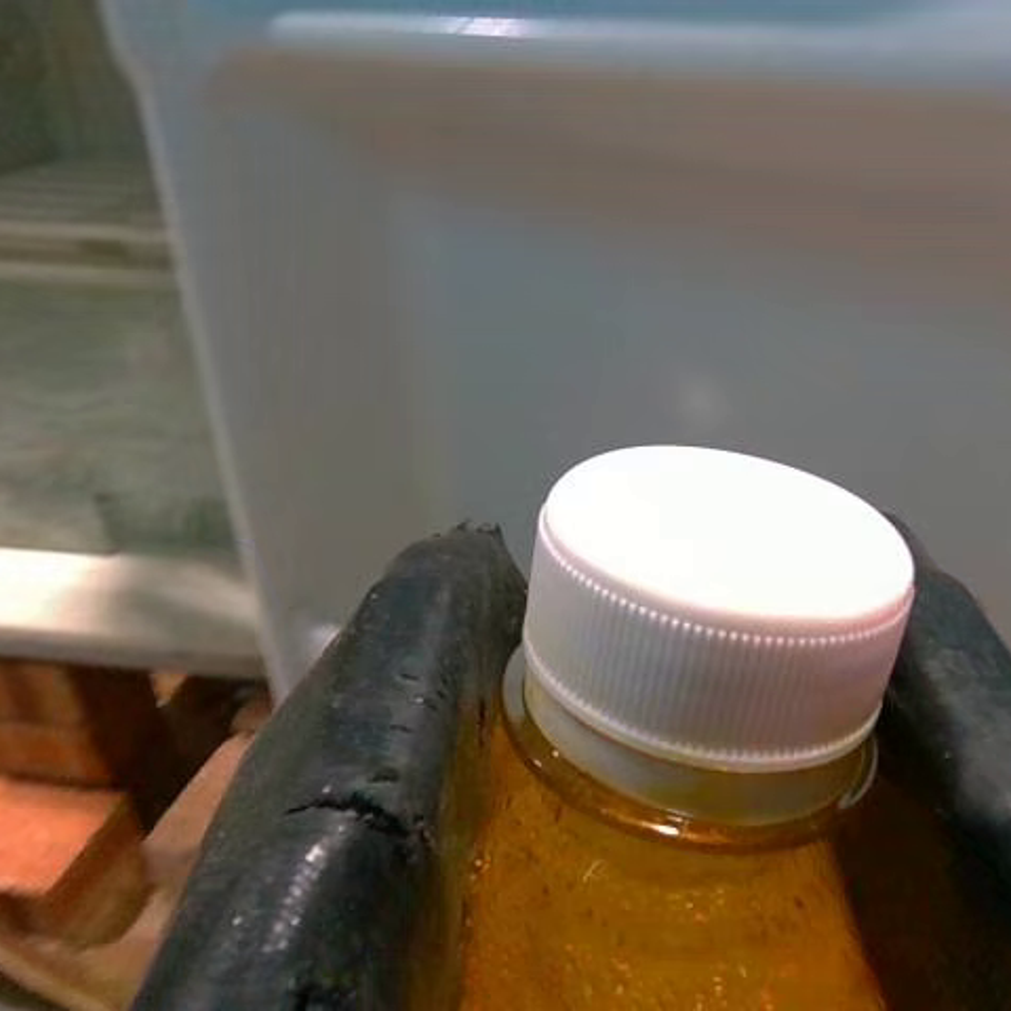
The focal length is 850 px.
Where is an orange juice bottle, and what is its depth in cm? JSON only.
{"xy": [719, 601], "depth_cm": 5.8}
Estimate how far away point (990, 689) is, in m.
0.064
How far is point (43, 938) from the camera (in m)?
0.620
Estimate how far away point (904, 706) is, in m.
0.068
